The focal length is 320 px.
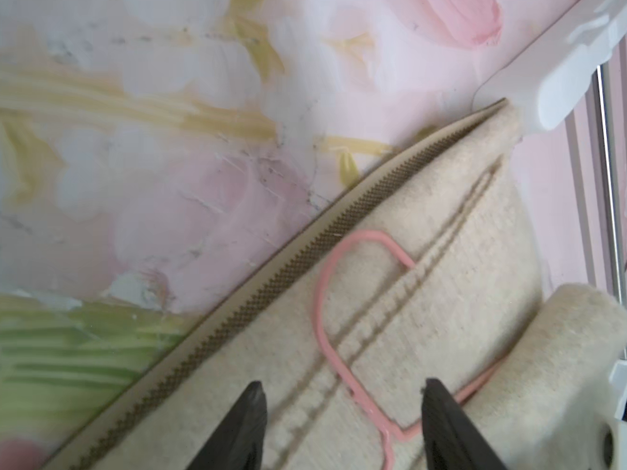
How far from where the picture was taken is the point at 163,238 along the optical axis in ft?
0.397

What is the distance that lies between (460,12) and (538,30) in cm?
10.3

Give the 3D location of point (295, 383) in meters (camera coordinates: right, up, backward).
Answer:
(-0.006, -0.053, -0.128)

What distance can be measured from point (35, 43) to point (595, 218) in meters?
0.492

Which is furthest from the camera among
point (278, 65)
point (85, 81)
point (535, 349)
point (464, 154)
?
point (535, 349)

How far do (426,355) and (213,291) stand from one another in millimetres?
108

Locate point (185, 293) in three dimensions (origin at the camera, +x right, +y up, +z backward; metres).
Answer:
(-0.047, -0.020, -0.127)

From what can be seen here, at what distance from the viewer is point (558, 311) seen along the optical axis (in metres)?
0.196

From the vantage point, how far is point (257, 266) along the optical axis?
14.0 centimetres

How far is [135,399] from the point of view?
0.123m

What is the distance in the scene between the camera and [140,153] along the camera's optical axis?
4.47 inches

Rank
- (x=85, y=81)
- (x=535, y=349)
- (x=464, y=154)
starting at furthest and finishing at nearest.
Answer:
(x=535, y=349) → (x=464, y=154) → (x=85, y=81)

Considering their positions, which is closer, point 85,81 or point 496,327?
point 85,81

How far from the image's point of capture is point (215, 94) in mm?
122

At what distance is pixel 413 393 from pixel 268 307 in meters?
0.089

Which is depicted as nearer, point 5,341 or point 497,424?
point 5,341

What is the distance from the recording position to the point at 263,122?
0.132 metres

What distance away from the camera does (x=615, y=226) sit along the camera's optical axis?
0.277 meters

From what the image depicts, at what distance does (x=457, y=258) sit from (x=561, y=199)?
0.216 meters

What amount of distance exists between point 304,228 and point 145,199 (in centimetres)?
6.4

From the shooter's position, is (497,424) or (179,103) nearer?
(179,103)

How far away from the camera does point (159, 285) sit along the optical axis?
4.82 inches

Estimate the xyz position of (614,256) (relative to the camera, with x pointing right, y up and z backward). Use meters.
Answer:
(0.304, -0.020, -0.292)
